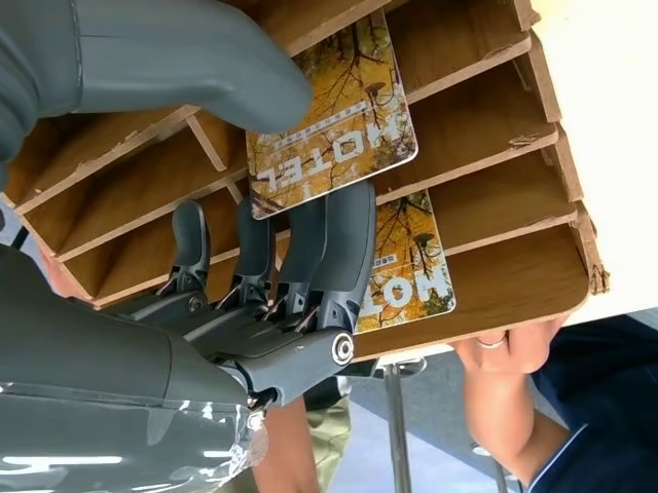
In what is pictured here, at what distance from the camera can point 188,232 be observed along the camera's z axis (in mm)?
174

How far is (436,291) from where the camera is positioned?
0.511ft

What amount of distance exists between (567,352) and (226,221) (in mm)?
674

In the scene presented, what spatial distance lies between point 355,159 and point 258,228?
0.055 meters

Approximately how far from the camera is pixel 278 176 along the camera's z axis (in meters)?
0.147

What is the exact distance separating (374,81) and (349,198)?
0.035 metres

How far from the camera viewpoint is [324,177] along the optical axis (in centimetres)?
13.6

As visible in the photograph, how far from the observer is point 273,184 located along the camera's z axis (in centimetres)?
14.7

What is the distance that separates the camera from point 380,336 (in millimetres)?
190

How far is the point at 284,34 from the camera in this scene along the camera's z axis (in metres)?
0.143

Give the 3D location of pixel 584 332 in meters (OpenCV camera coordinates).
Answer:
(0.380, 0.128, 0.704)

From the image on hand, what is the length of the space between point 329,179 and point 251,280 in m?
0.054

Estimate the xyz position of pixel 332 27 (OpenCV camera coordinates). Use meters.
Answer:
(0.001, -0.063, 0.132)

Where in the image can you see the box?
[505, 133]

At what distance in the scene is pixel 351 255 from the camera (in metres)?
0.140
